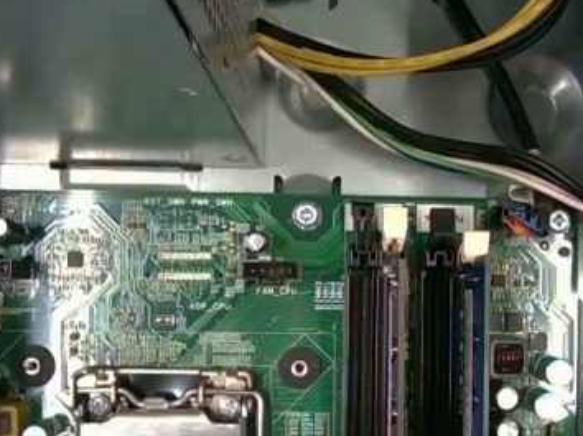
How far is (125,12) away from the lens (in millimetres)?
89

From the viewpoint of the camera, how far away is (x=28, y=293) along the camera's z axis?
7.45 inches

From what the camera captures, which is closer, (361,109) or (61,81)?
(61,81)

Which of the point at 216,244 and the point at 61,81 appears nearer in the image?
the point at 61,81

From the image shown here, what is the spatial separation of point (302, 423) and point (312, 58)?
0.099 metres

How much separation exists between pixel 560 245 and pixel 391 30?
0.270 feet

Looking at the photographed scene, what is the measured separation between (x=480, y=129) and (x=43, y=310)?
13.8cm

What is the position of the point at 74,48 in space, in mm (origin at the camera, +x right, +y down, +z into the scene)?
(-32, -25, 103)

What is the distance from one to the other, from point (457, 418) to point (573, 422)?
0.038 metres

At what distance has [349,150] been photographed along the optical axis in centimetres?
19.8

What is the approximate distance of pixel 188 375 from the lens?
7.19 inches

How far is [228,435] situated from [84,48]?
11.3 cm

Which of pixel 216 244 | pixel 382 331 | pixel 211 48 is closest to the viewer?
pixel 211 48

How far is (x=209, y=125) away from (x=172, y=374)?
74 millimetres

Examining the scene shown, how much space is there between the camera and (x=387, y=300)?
0.545ft

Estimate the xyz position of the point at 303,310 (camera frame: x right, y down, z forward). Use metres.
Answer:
(0.004, 0.026, 0.184)

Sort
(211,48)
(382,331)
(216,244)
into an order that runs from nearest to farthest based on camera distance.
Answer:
(211,48)
(382,331)
(216,244)

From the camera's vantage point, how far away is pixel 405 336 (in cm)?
17.2

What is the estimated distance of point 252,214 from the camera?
0.189 meters

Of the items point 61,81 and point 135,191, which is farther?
point 135,191

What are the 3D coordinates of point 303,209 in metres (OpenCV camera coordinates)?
(0.004, -0.002, 0.187)

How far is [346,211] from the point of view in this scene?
0.613 ft

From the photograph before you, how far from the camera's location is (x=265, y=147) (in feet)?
0.658
